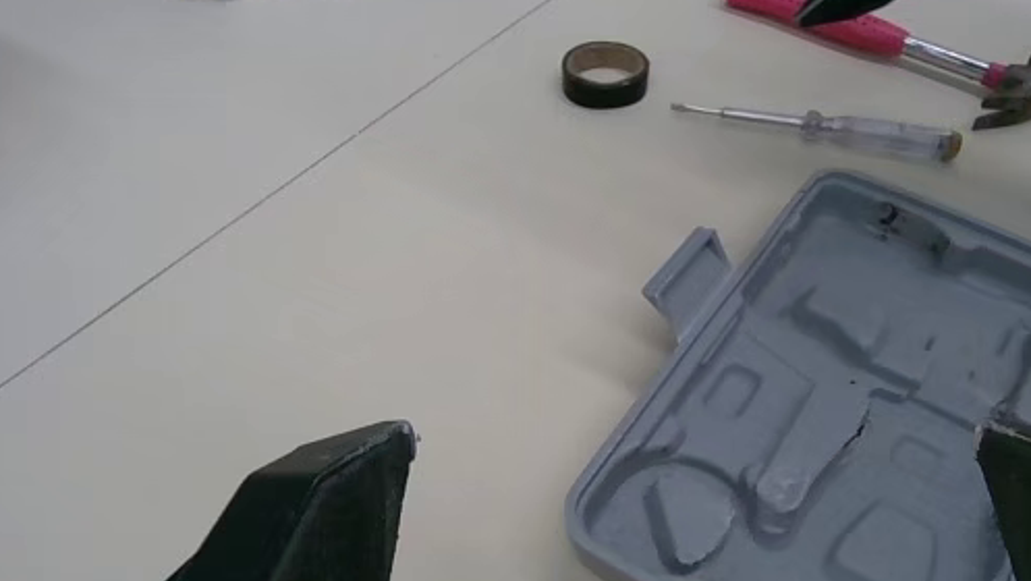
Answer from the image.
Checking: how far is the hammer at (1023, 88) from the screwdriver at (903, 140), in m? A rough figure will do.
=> 0.07 metres
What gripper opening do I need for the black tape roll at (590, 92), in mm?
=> 41 millimetres
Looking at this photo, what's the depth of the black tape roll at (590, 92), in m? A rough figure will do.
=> 0.39 metres
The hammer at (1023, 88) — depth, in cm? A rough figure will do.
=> 39 centimetres
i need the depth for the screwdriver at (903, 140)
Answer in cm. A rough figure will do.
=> 37 centimetres
